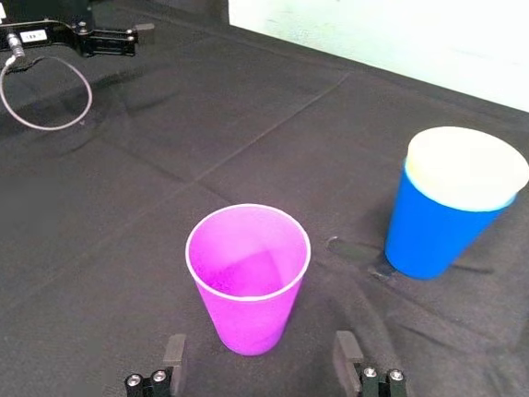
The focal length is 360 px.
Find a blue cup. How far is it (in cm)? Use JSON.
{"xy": [464, 175], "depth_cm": 20.2}
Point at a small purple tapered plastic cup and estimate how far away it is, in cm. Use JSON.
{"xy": [247, 251], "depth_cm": 22.9}
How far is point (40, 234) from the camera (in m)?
0.310
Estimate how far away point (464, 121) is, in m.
0.406
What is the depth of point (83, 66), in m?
0.549
